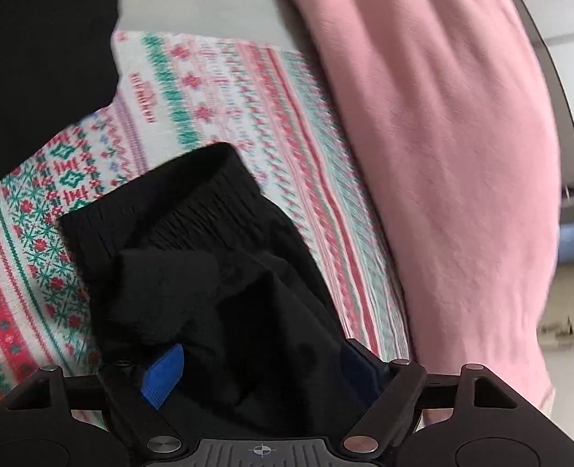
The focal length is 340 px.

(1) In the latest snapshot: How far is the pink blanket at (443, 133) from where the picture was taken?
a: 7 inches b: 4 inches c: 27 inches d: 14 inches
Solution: d
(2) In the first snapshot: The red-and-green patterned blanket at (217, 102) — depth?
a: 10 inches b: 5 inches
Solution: a
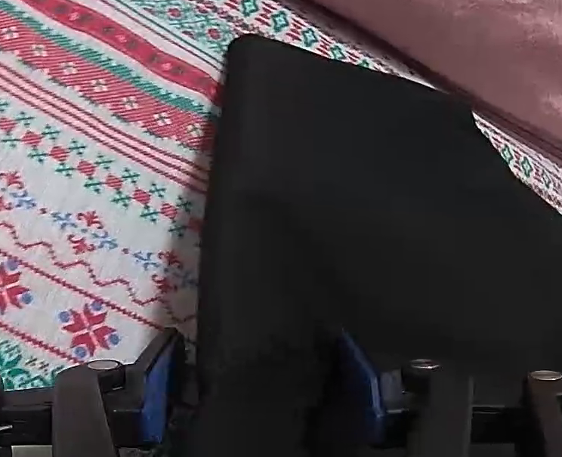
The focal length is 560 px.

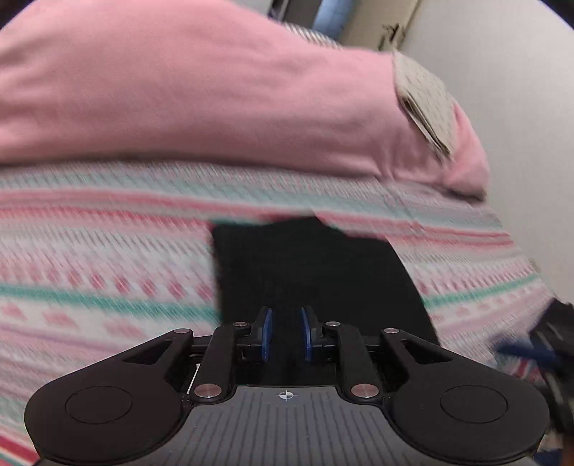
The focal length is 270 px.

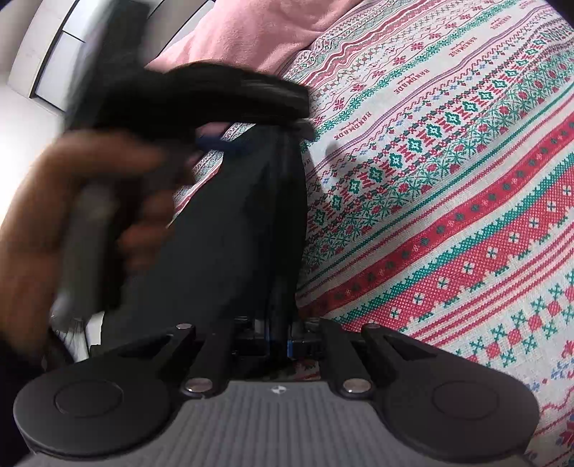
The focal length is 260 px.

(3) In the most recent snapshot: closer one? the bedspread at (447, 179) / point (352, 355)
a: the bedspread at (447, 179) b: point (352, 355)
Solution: b
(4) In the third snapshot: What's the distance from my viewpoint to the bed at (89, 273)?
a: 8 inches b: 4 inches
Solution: a
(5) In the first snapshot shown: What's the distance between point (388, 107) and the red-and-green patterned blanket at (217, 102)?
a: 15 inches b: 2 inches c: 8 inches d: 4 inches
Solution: c
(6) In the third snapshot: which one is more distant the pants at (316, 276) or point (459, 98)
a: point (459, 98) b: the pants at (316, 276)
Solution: a
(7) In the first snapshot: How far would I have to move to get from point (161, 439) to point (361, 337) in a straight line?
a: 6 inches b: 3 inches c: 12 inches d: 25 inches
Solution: c
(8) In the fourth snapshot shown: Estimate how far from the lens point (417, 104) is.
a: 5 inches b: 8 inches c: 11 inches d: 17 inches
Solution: a
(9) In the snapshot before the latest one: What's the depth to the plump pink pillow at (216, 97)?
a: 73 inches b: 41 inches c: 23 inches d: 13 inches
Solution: d
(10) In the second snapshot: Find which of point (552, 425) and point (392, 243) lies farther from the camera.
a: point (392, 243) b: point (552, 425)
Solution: a
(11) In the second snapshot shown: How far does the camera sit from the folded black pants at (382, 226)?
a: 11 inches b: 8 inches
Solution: b
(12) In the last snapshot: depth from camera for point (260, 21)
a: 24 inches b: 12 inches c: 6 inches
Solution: b
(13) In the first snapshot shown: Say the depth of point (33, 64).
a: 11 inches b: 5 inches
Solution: b
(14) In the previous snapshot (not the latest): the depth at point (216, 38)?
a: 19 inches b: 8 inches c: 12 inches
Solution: c
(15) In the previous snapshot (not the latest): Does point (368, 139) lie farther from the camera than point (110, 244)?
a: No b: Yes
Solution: b
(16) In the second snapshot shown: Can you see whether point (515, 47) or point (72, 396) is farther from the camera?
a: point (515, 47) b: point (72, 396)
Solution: a
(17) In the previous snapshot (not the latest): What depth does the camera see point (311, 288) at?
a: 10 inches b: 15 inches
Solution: a
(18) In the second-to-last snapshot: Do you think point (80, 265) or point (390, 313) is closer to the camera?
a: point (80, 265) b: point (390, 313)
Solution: a
